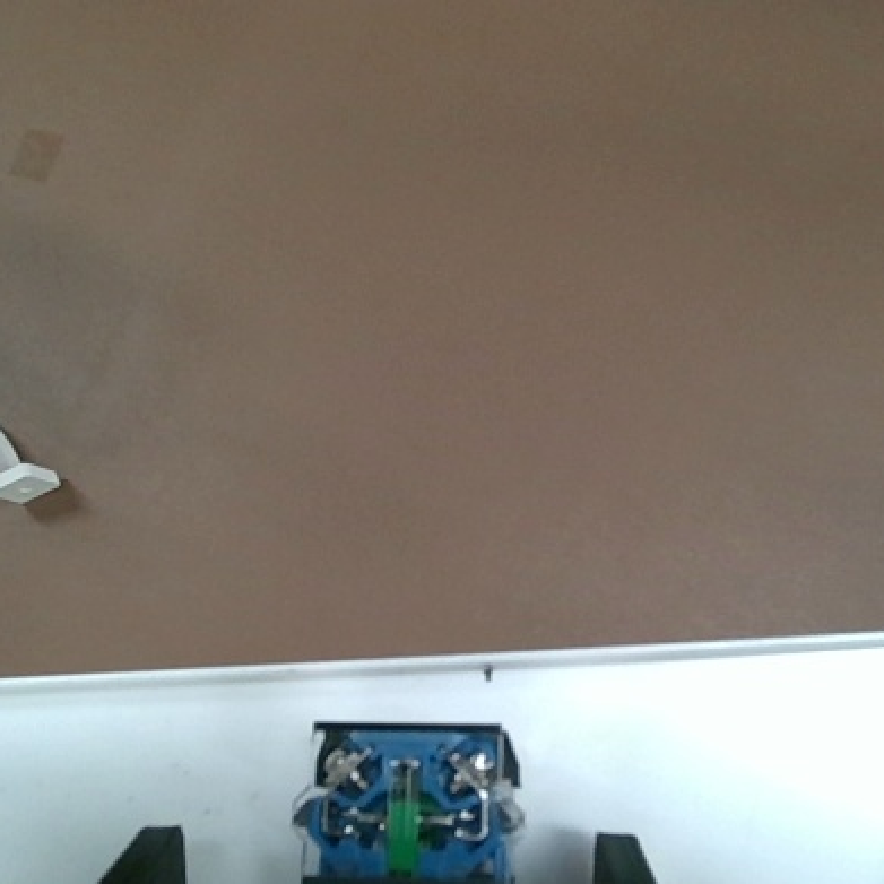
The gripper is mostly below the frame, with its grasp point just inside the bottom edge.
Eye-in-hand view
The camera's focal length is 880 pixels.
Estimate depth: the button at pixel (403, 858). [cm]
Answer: 14.4 cm.
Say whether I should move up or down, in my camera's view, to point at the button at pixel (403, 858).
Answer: Up.
